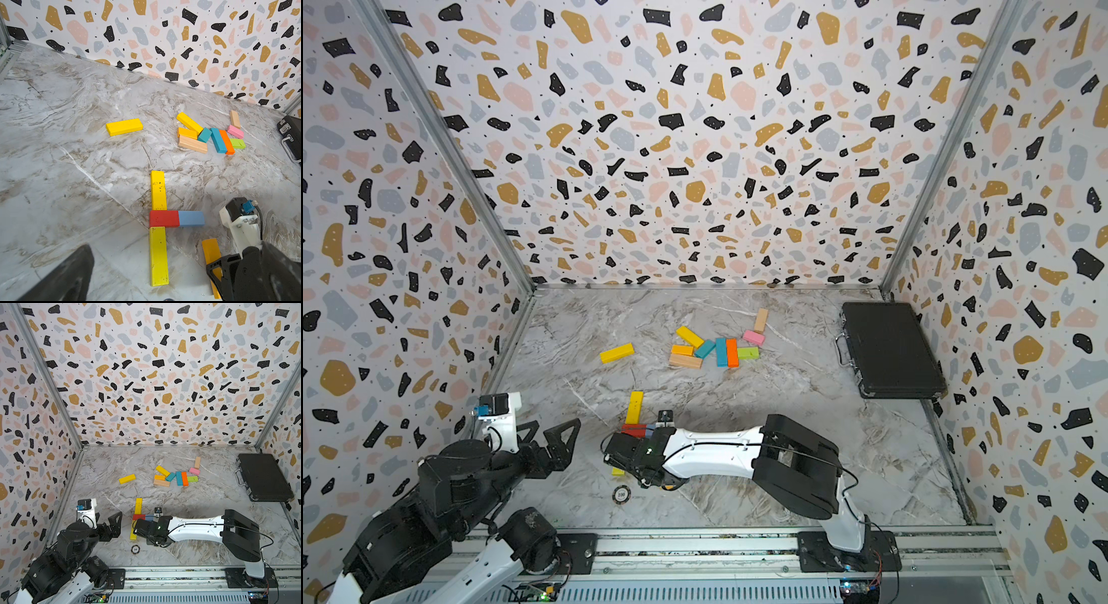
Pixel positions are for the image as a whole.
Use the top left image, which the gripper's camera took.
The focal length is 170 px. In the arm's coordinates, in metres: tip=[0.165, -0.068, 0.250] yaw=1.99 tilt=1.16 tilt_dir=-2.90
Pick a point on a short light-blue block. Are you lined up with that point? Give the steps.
Short light-blue block: pixel (191, 218)
Going straight down, the gripper lands at: (122, 281)
Error right in the image ≈ 0.123 m
Error up in the image ≈ 0.105 m
Image right, in the arm's axes = (cos(yaw), sin(yaw)) = (cos(1.99), sin(1.99)) = (-0.407, 0.913)
Image up, in the arm's axes = (-sin(yaw), cos(yaw)) = (-0.913, -0.407)
Move = error right * image right + error up * image up = 0.123 * (-0.407, 0.913) + 0.105 * (-0.913, -0.407) = (-0.146, 0.070) m
Goal = tip + move = (0.165, -0.068) + (-0.146, 0.070) = (0.019, 0.002) m
Length of the move = sqrt((-0.146)^2 + 0.070^2) = 0.162 m
Lined up (within 0.02 m)? 0.162 >= 0.02, so no
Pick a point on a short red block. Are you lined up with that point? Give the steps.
Short red block: pixel (163, 219)
Going straight down, the gripper lands at: (122, 281)
Error right in the image ≈ 0.063 m
Error up in the image ≈ 0.097 m
Image right, in the arm's axes = (cos(yaw), sin(yaw)) = (cos(1.99), sin(1.99)) = (-0.407, 0.913)
Image up, in the arm's axes = (-sin(yaw), cos(yaw)) = (-0.913, -0.407)
Move = error right * image right + error up * image up = 0.063 * (-0.407, 0.913) + 0.097 * (-0.913, -0.407) = (-0.114, 0.018) m
Goal = tip + move = (0.165, -0.068) + (-0.114, 0.018) = (0.051, -0.050) m
Length of the move = sqrt((-0.114)^2 + 0.018^2) = 0.115 m
Lined up (within 0.02 m)? 0.115 >= 0.02, so no
